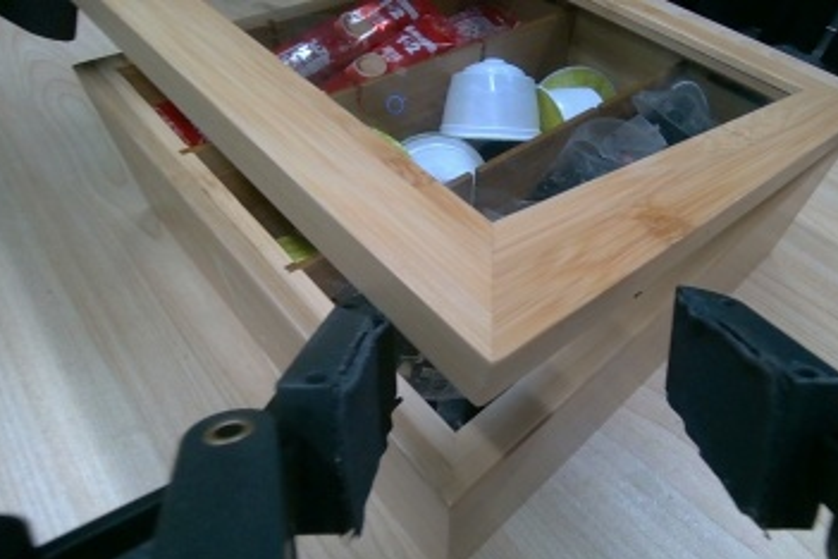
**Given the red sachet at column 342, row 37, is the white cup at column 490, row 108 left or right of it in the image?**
right

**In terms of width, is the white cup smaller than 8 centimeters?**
yes

